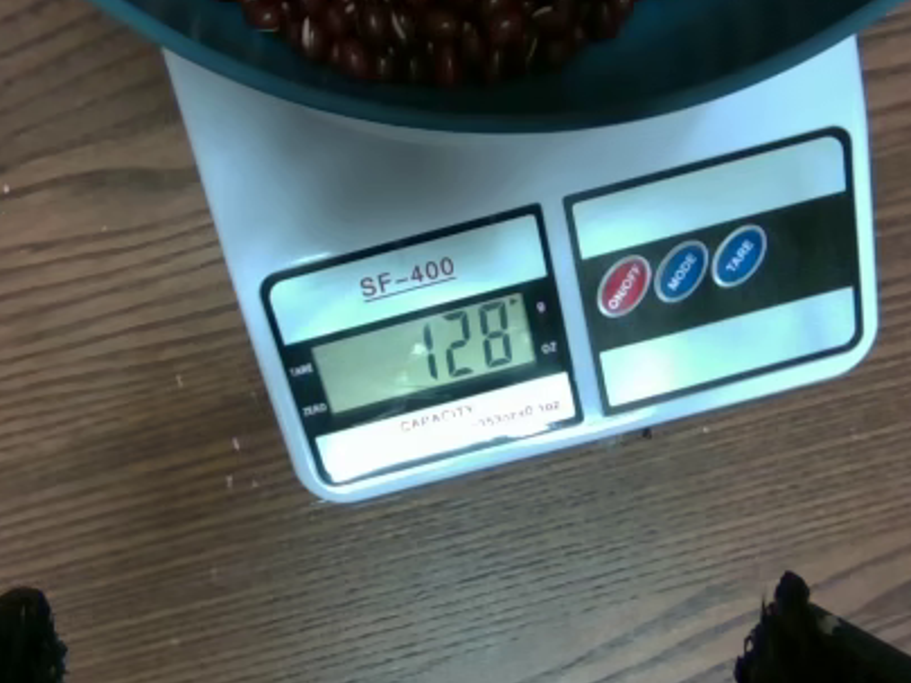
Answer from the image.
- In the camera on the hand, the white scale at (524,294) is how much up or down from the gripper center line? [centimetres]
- Around 1.2 cm up, I think.
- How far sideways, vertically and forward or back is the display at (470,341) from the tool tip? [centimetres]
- Should be 1.3 cm to the right, 0.0 cm up and 9.4 cm forward.
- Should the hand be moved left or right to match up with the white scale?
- That's right.
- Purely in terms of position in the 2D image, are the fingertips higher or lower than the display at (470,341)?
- The fingertips are lower in the 2D image.
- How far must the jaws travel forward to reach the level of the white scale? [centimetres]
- The white scale is 9.6 cm ahead.
